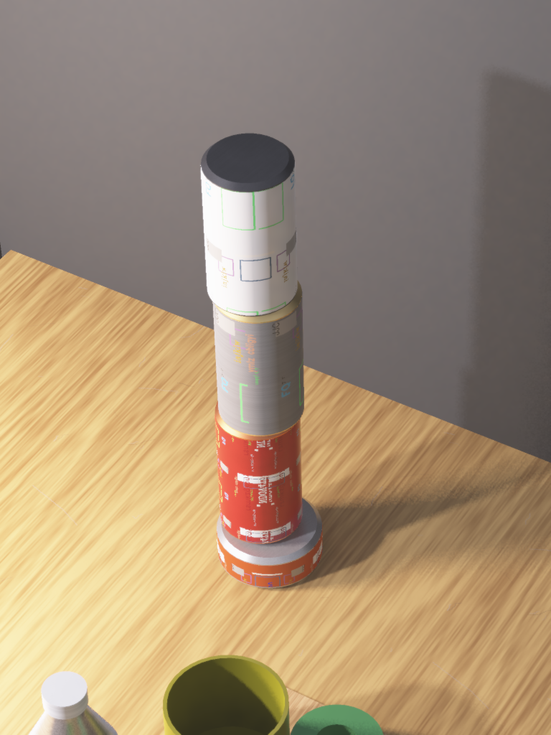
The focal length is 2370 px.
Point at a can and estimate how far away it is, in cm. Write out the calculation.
Position in the image: (259, 482)
Edge pixels: (218, 472), (300, 471)
Size in pixels = sqrt((300 - 218)^2 + (472 - 471)^2) = 82 px
Physical size ≈ 6.5 cm
Depth = focal length * physical size / size in pixels = 2370 * 6.5 / 82 = 187.9 cm
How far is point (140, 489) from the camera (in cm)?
198.4
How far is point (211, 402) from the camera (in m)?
2.062
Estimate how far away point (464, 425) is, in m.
2.028
